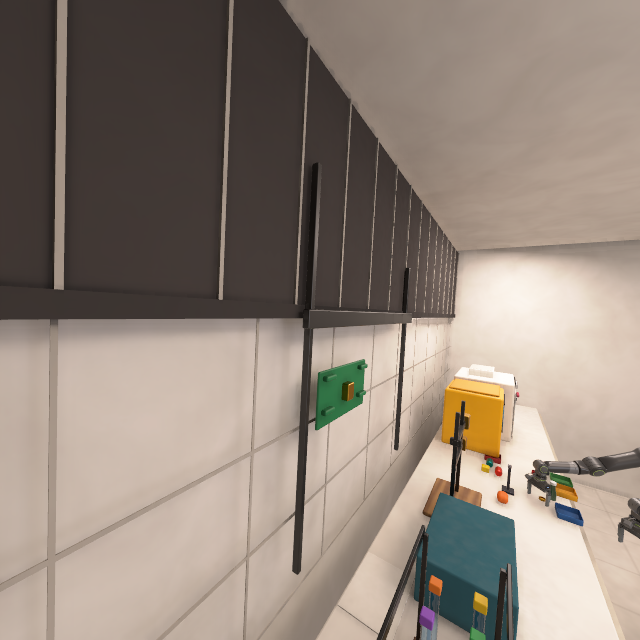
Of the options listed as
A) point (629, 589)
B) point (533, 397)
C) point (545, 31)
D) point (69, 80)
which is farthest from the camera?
point (533, 397)

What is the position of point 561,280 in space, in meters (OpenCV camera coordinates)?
(3.093, -0.506, 3.590)

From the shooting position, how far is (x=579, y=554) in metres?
1.407

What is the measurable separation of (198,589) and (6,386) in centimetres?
81.3

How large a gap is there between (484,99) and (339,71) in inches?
26.33

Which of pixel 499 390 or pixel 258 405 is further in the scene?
pixel 499 390

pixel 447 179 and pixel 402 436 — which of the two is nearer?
pixel 447 179

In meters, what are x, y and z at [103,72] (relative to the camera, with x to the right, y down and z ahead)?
(-0.392, -0.448, 0.507)

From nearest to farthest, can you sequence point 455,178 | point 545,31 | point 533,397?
point 545,31 < point 455,178 < point 533,397

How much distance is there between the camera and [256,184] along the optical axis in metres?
0.825

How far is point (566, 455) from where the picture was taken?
3.576m

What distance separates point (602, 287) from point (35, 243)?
4.860 m

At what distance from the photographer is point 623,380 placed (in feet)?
10.798

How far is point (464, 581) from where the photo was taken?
40.83 inches

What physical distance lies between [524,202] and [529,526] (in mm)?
2348

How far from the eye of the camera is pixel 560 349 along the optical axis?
360.0 cm

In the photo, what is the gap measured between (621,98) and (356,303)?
1437 mm

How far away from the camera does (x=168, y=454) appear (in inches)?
29.41

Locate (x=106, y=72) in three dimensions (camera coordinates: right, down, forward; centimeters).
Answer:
(-38.9, -45.1, 51.1)

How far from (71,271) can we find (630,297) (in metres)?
4.899

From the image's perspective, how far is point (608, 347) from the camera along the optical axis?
3.358 m

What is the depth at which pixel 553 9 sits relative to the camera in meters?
0.880

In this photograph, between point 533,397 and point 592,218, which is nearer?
point 592,218
